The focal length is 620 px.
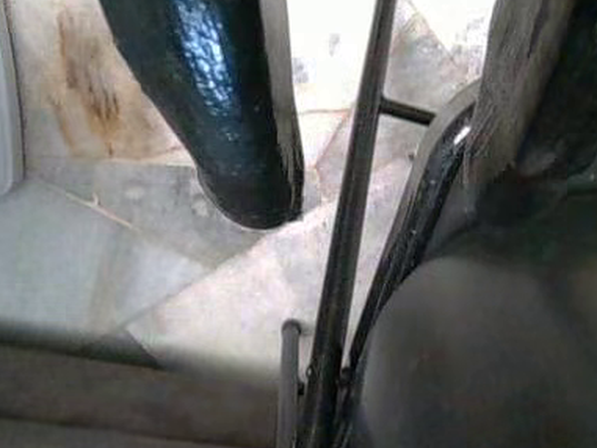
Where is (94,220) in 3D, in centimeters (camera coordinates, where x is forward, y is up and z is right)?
(77.9, 0.4, -24.0)

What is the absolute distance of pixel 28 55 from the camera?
2.361 feet

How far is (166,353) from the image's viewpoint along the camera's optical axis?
83.6cm

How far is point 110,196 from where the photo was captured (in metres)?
0.767

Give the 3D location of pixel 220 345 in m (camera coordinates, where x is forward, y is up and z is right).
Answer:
(0.827, -0.159, -0.100)

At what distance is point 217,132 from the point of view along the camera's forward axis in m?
0.069

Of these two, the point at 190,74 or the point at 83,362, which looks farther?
the point at 83,362

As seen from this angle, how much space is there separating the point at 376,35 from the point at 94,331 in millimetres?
533

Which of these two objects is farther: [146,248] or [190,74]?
[146,248]

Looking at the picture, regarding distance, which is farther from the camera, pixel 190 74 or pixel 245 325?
pixel 245 325

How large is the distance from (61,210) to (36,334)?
0.586 ft

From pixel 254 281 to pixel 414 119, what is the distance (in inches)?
12.92

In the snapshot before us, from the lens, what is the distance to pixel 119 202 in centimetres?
77.0

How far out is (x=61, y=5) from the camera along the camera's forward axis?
0.698m

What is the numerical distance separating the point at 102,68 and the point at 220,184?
2.268 feet

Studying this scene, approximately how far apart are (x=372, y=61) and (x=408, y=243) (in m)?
0.229

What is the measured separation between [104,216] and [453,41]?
44.9 cm

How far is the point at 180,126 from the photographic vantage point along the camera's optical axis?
0.230ft

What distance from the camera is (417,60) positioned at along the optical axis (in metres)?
0.659

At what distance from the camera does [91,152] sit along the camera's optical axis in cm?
75.5

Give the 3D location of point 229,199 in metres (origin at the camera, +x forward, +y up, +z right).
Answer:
(0.084, 0.003, -0.009)
